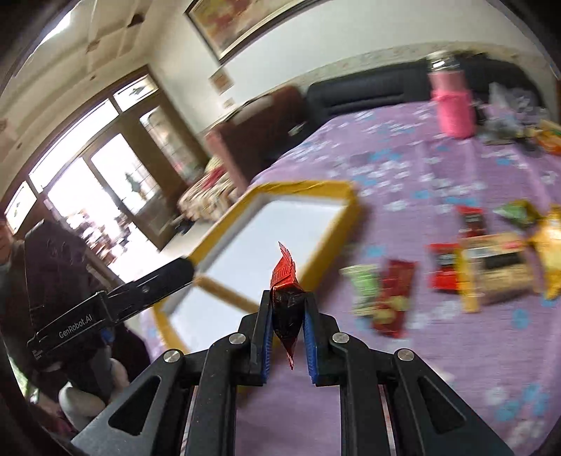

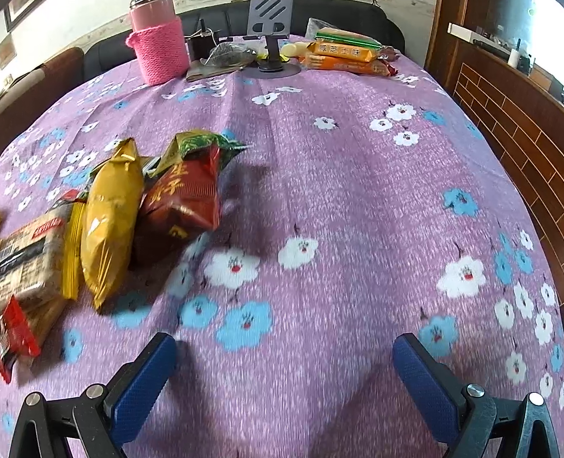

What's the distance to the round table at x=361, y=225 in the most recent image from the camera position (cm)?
~13.7 centimetres
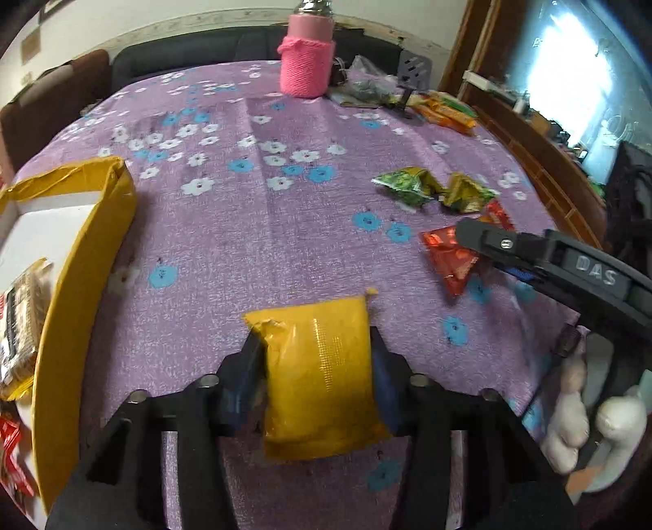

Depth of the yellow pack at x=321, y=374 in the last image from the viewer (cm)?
~9.7 centimetres
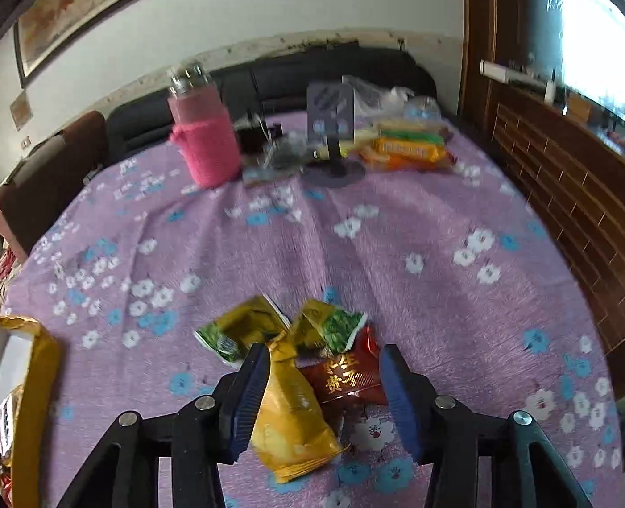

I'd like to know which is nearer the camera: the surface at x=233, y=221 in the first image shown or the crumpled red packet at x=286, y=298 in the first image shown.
The crumpled red packet at x=286, y=298 in the first image shown
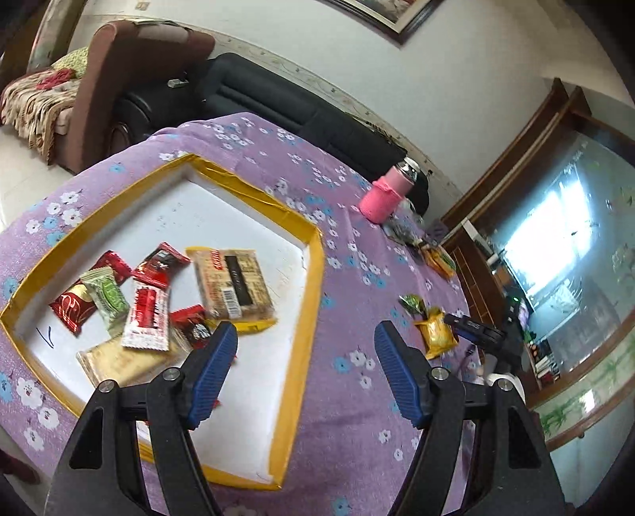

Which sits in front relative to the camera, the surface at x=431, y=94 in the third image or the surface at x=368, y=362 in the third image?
The surface at x=368, y=362 in the third image
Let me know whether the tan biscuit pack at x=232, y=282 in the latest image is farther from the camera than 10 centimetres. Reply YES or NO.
YES
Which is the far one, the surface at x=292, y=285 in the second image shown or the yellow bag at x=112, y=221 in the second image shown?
The surface at x=292, y=285 in the second image shown
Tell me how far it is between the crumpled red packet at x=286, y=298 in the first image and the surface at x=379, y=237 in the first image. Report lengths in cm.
~18.7 centimetres
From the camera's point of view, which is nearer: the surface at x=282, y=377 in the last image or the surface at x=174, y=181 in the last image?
The surface at x=282, y=377 in the last image
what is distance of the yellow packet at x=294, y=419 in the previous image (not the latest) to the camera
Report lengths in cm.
~11.6 centimetres
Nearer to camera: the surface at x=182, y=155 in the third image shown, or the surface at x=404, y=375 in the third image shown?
The surface at x=404, y=375 in the third image shown
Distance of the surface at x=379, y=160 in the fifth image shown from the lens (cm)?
~151.5 centimetres
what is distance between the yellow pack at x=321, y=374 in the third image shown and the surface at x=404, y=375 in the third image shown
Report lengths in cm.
~3.4 centimetres
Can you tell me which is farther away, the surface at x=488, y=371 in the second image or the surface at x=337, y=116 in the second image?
The surface at x=337, y=116 in the second image
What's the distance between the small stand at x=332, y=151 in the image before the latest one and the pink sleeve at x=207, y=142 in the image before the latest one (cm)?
~16.8 centimetres
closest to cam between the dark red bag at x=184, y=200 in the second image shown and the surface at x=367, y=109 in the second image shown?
The dark red bag at x=184, y=200 in the second image shown
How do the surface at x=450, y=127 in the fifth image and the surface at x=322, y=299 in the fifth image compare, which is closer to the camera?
The surface at x=322, y=299 in the fifth image
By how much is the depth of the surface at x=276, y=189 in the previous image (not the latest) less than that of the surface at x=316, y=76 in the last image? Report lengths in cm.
102.8 centimetres
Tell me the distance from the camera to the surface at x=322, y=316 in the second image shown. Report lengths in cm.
~10.9 centimetres
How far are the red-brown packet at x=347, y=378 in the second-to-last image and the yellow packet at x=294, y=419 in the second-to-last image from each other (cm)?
~3.8 centimetres
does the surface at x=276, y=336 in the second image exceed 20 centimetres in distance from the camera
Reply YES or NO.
NO
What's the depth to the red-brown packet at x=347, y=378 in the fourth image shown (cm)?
~13.8 centimetres
